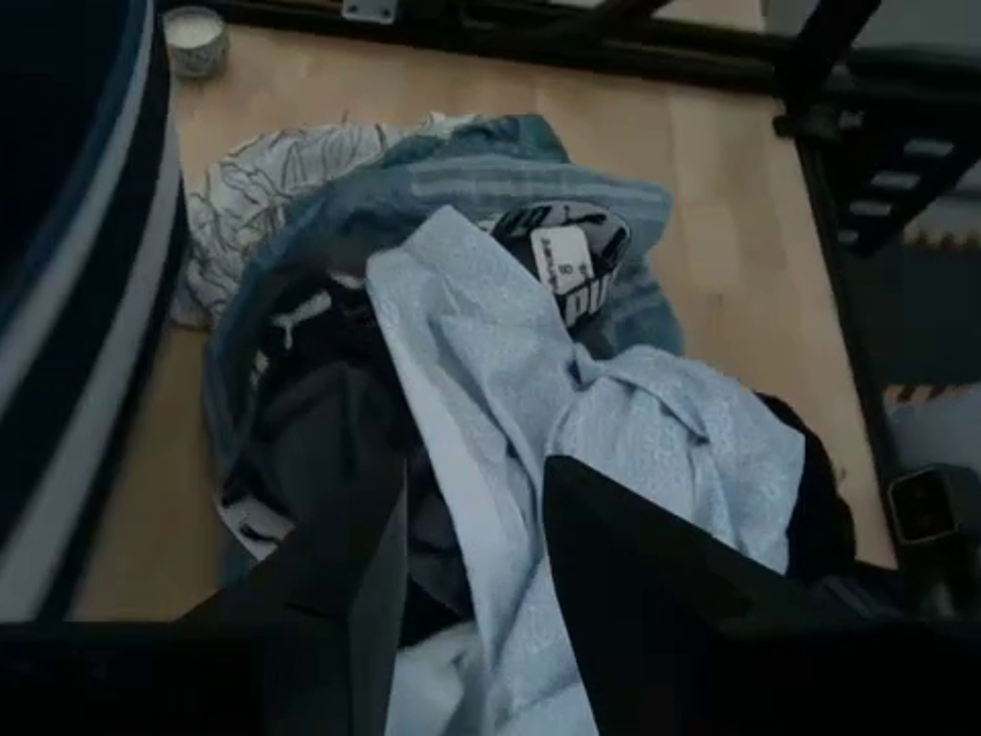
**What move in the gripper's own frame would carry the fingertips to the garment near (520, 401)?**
right: 3.4 cm, down: 5.6 cm, forward: 17.5 cm

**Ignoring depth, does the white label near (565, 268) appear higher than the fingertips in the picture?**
yes

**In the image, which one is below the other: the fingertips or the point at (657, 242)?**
the fingertips

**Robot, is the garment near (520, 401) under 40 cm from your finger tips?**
yes

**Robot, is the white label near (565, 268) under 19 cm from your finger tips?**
no

